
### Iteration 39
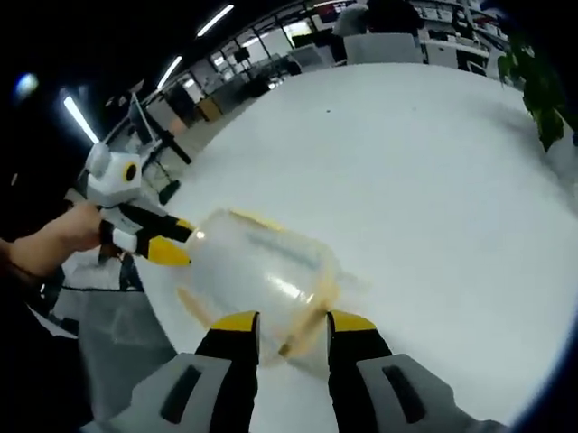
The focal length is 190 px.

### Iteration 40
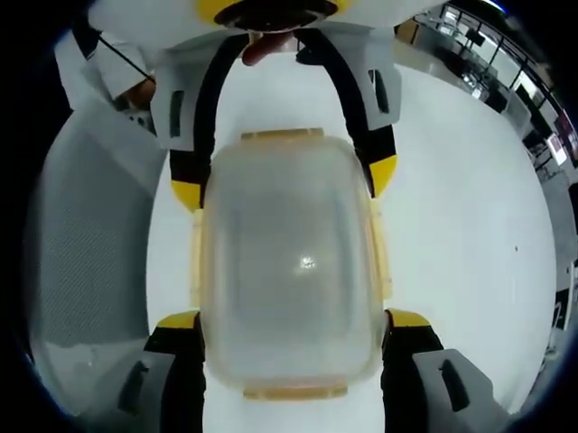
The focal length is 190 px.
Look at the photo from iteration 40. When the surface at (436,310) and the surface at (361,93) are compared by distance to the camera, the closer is the surface at (361,93).
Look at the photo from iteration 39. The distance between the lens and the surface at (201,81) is 373.6 centimeters.
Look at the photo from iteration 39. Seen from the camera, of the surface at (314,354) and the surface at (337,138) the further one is the surface at (337,138).
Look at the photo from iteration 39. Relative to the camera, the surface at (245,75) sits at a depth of 379.1 centimeters.
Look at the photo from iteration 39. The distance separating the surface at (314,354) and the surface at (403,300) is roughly 10.3 centimeters.
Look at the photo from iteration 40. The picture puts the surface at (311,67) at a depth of 28.5 centimeters.
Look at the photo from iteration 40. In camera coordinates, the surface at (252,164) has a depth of 15.0 centimeters.
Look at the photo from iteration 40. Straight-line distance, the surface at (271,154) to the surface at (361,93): 9.5 centimeters.
